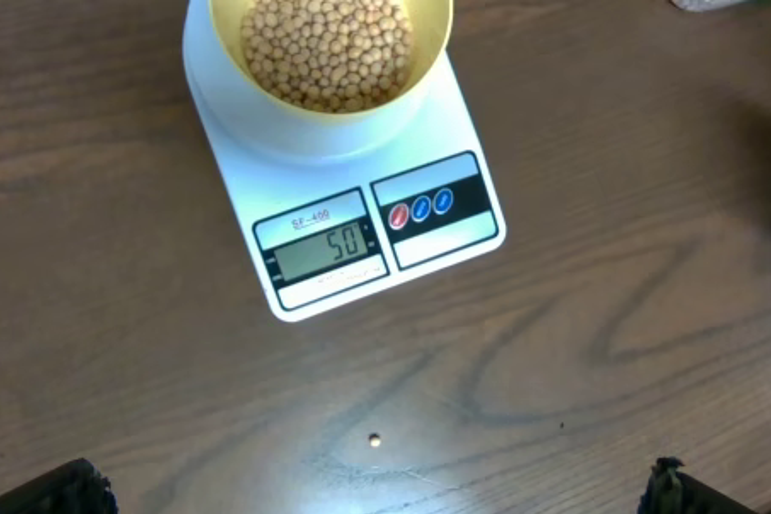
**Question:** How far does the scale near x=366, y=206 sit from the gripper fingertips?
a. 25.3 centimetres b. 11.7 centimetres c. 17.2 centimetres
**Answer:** a

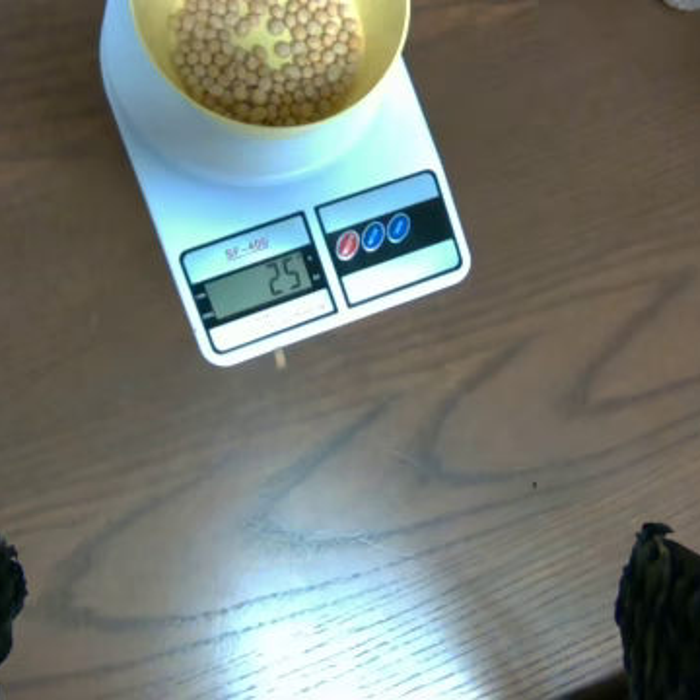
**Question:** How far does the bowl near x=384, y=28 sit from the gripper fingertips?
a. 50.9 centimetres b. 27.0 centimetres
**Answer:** b

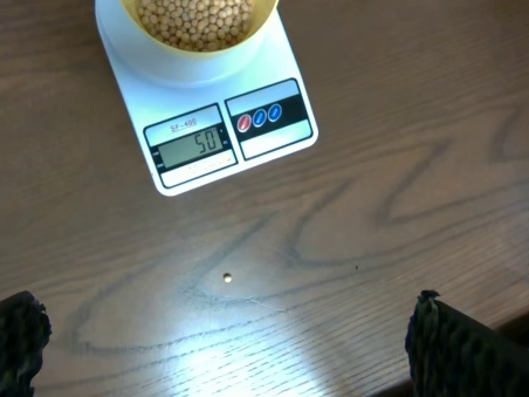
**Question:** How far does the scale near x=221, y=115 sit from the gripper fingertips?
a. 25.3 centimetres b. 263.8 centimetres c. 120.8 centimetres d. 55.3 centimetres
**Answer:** a

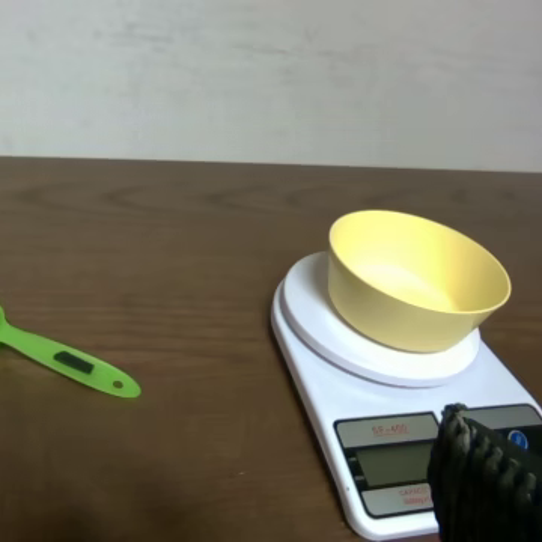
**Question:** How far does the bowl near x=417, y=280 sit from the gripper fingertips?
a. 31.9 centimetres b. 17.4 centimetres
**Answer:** a

